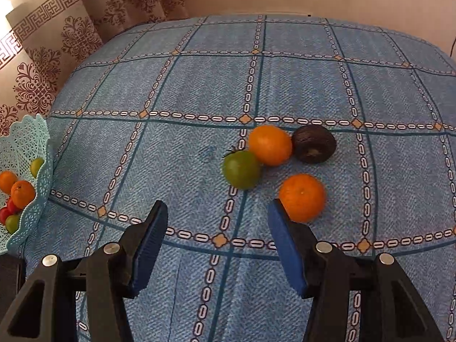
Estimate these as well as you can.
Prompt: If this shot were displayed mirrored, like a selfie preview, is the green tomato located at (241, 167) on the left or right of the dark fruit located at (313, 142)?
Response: right

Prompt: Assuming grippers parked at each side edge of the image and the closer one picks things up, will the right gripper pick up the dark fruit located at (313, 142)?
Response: yes

